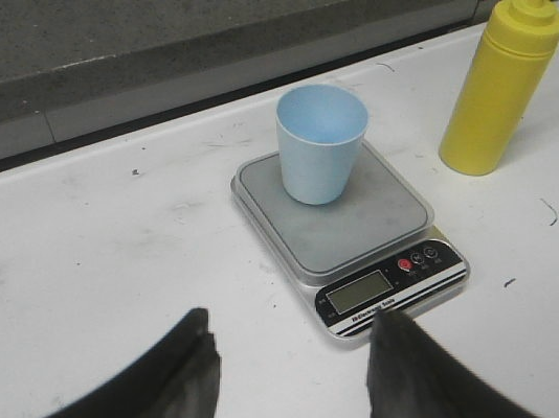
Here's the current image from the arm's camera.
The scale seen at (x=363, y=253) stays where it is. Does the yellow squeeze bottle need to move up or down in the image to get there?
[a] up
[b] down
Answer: b
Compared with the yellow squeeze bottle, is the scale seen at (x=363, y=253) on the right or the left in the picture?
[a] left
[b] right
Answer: a
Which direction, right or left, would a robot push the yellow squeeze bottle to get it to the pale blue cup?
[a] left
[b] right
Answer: a
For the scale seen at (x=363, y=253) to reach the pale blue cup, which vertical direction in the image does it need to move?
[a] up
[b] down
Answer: a
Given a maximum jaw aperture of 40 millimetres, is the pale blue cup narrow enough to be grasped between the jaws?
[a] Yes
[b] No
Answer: b
